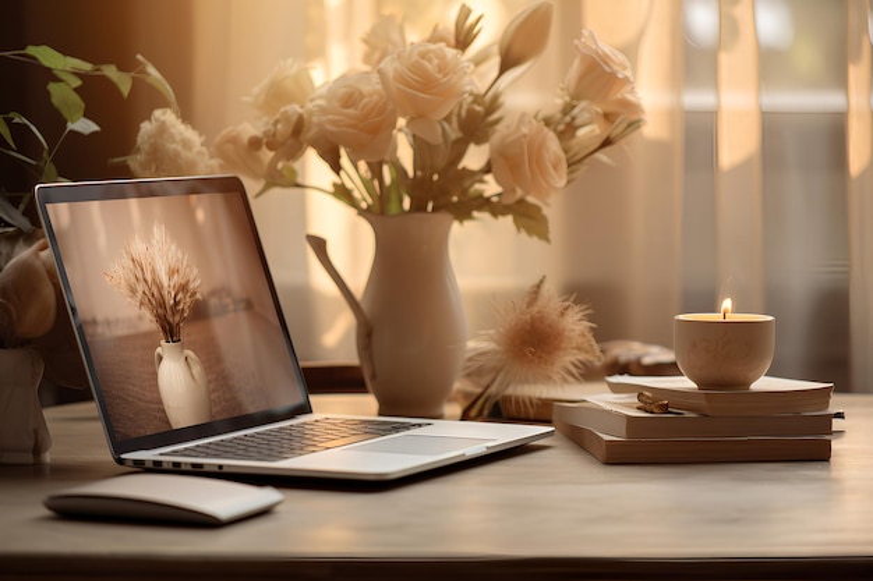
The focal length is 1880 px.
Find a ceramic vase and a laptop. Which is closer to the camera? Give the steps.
Ceramic vase: at (412, 315), depth ≈ 158.0 cm
Laptop: at (221, 347), depth ≈ 143.1 cm
Depths: 143.1 < 158.0
Answer: laptop
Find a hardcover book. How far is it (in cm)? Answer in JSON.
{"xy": [695, 447], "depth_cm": 134.9}
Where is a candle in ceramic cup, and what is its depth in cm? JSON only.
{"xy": [724, 347], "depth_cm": 138.2}
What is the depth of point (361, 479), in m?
1.273
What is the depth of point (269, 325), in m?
1.501
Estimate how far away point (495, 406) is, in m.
1.578
